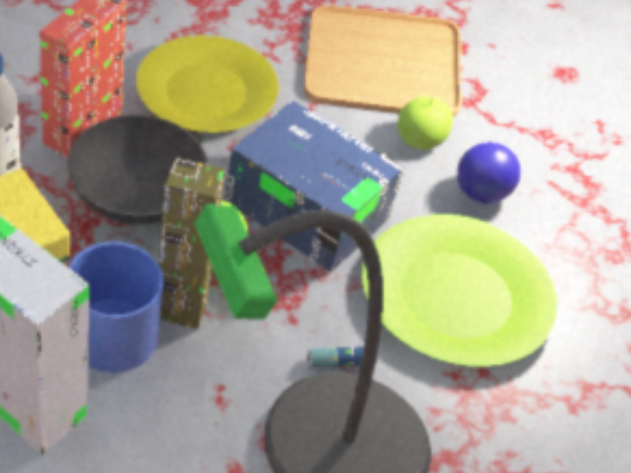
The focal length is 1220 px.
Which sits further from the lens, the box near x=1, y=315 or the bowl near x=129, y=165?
The bowl
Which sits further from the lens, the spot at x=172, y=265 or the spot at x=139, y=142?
The spot at x=139, y=142
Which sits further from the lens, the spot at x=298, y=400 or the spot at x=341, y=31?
The spot at x=341, y=31
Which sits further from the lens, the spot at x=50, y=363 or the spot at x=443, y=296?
The spot at x=443, y=296
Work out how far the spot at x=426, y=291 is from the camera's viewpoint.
1.29 m
